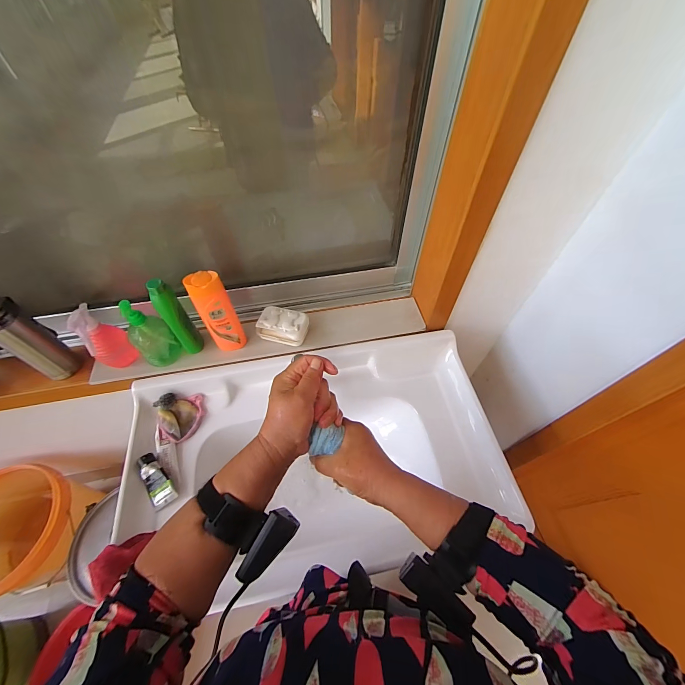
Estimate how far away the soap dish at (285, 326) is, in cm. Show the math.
Edge pixels: (257, 320), (307, 332)
Real size ≈ 12.5 cm
Apparent size = sqrt((307 - 257)^2 + (332 - 320)^2) = 51 px
Focal length ≈ 310 px
Distance from the camera = focal length * real size / apparent size = 310 * 12.5 / 51 = 76.0 cm
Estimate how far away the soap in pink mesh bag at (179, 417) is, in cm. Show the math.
Edge pixels: (153, 408), (206, 408)
Real size ≈ 12.3 cm
Apparent size = 206 - 153 = 53 px
Distance from the camera = focal length * real size / apparent size = 310 * 12.3 / 53 = 71.9 cm
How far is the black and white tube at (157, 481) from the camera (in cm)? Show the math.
Edge pixels: (144, 455), (167, 504)
Real size ≈ 11.5 cm
Apparent size = sqrt((167 - 144)^2 + (504 - 455)^2) = 54 px
Distance from the camera = focal length * real size / apparent size = 310 * 11.5 / 54 = 66.0 cm
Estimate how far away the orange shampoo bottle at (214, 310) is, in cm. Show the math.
Edge pixels: (196, 272), (236, 350)
Real size ≈ 18.9 cm
Apparent size = sqrt((236 - 196)^2 + (350 - 272)^2) = 88 px
Distance from the camera = focal length * real size / apparent size = 310 * 18.9 / 88 = 66.6 cm
